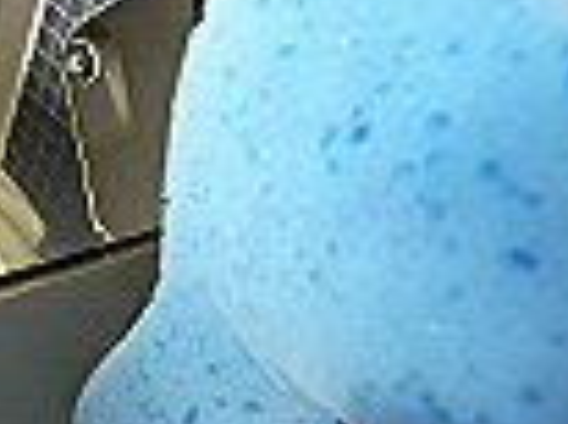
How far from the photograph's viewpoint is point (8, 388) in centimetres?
14.5

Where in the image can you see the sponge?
(449,217)

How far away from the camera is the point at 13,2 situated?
988mm

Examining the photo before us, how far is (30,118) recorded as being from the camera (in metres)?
1.04

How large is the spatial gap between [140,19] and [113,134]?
0.470ft

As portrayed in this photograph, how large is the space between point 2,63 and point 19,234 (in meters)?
0.46

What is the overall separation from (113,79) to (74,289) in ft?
1.58

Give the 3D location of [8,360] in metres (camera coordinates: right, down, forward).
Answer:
(-0.083, 0.045, 0.149)

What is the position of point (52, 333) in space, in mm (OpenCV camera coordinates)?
(-76, 40, 161)

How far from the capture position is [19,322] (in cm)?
15.6

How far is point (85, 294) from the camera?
175 mm

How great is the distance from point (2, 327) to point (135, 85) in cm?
47.7

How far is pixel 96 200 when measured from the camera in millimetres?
643

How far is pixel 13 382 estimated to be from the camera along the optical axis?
146 mm

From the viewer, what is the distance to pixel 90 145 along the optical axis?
63.5 cm
